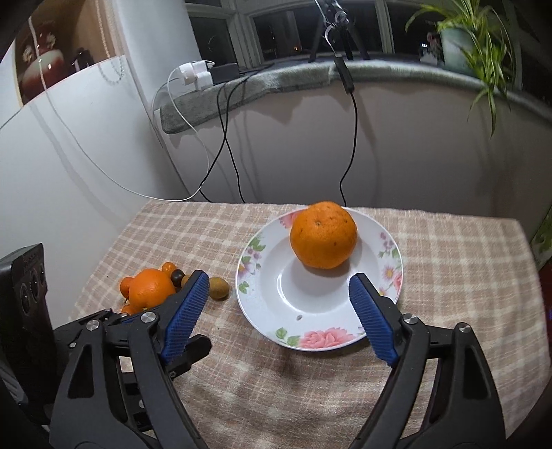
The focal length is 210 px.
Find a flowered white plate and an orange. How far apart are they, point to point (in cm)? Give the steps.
Flowered white plate: pixel (299, 306), depth ~ 20.9 cm
Orange: pixel (323, 236), depth ~ 20.3 cm
Difference across the image ~ 7.8 cm
Depth difference = 20.9 - 20.3 = 0.6 cm
Total distance = sqrt(difference across the image**2 + depth difference**2) = sqrt(7.8**2 + 0.6**2) = 7.8 cm
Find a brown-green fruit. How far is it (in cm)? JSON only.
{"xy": [219, 289], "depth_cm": 23.1}
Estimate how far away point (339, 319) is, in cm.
18.0
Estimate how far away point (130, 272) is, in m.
0.304
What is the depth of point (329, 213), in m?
0.214
